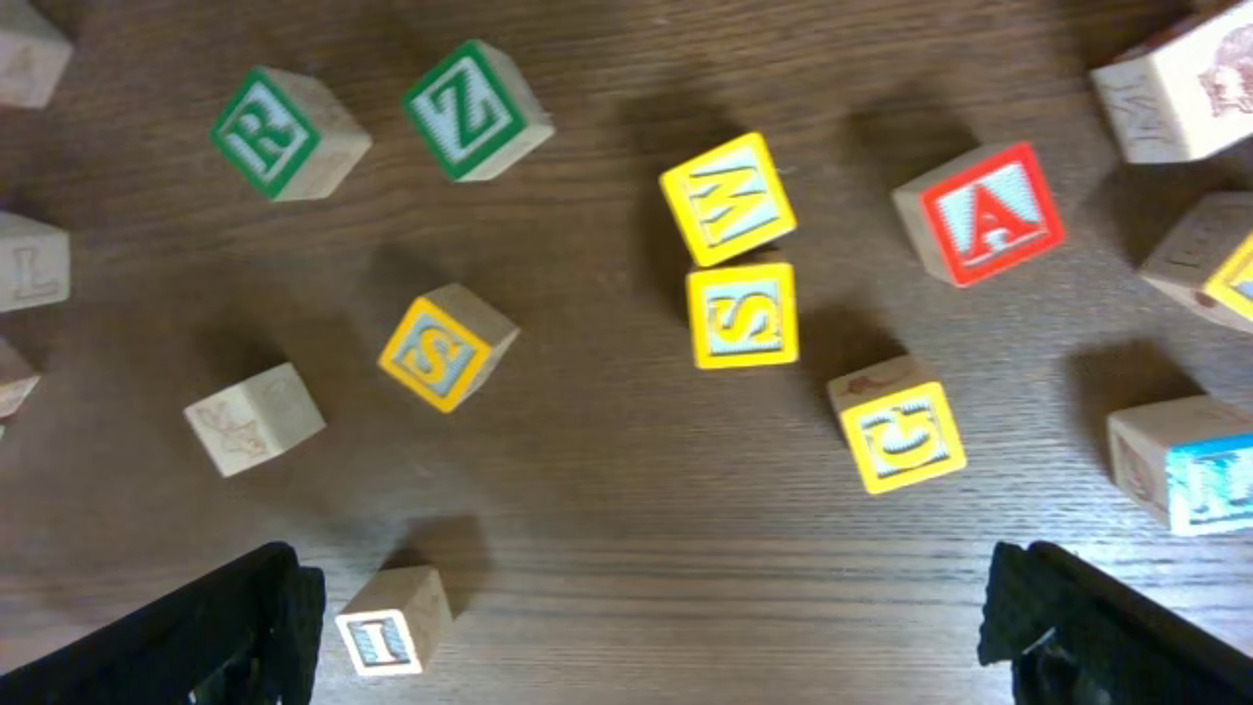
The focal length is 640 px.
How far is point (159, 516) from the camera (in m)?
0.291
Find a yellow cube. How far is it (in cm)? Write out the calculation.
Position in the image: (725, 188)
Opposite edges: (677, 223), (778, 179)
Size in pixels = √((778 - 677)² + (223 - 179)²) = 110 px
Real size ≈ 3.1 cm
Distance = focal length · real size / size in pixels = 640 · 3.1 / 110 = 18.0 cm
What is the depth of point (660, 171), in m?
0.215
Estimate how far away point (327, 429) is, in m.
0.263
